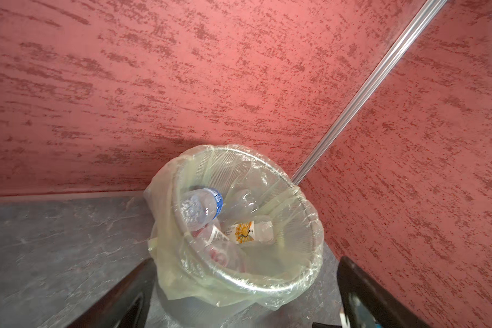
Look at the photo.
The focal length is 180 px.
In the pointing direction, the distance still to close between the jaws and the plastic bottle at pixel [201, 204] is 19.8 cm.
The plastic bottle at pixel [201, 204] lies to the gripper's left.
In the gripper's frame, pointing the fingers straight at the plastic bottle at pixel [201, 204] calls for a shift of 7.4 cm left and 11.8 cm down.
